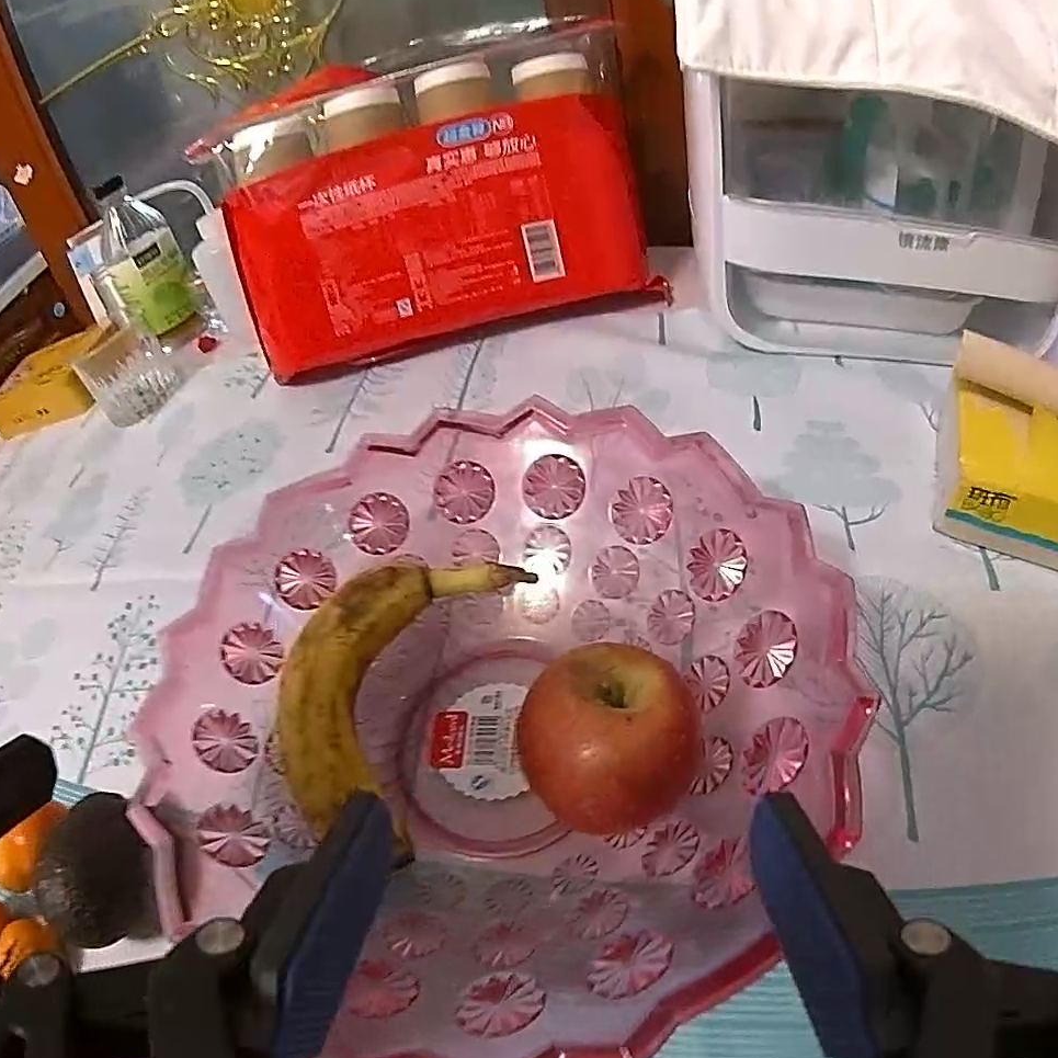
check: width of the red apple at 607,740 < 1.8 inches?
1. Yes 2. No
2
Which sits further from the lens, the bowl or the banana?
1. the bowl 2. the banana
2
